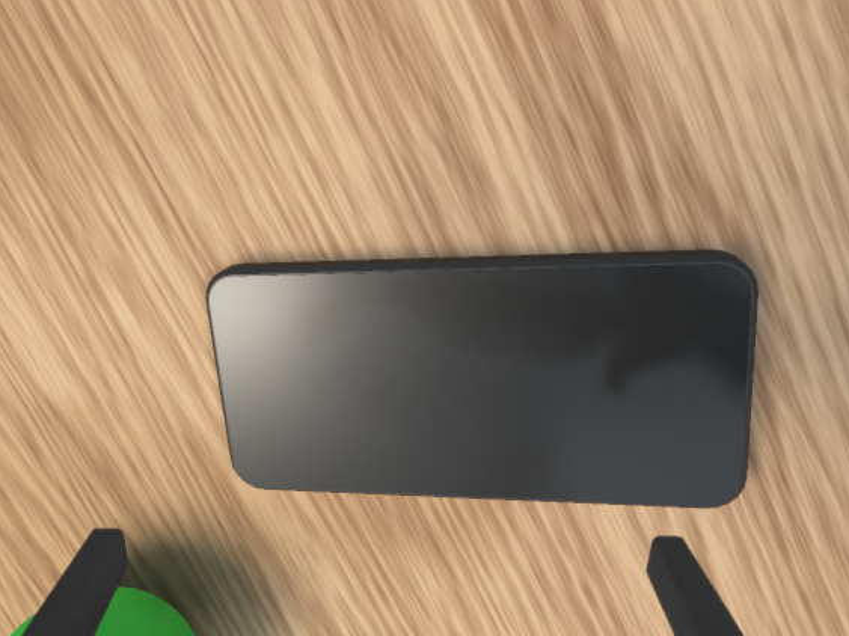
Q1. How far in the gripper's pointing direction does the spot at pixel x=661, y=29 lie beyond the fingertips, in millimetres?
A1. 63 mm

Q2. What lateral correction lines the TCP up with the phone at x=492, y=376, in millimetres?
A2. 27 mm to the right

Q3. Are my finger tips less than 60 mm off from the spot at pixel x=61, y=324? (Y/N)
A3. N

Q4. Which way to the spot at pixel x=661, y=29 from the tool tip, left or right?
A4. Right

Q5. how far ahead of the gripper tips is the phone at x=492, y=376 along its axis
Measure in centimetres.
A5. 5.1 cm

